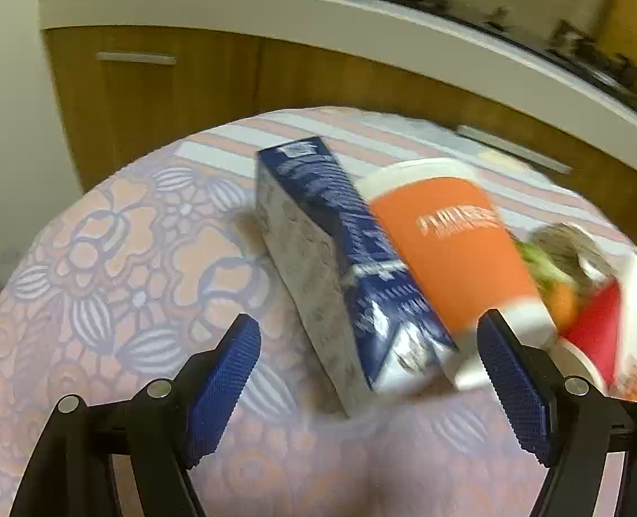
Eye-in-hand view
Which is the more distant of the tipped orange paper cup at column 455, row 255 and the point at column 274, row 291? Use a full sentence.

As for the tipped orange paper cup at column 455, row 255 and the point at column 274, row 291, the farther away is the point at column 274, row 291.

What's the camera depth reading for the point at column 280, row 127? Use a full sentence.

By my estimate, the point at column 280, row 127 is 27.6 centimeters from the camera.

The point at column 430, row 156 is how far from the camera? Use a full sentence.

The z-distance from the camera to the point at column 430, row 156 is 28.5 centimeters.

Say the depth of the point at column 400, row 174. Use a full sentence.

The range from the camera to the point at column 400, row 174 is 16.6 centimeters.

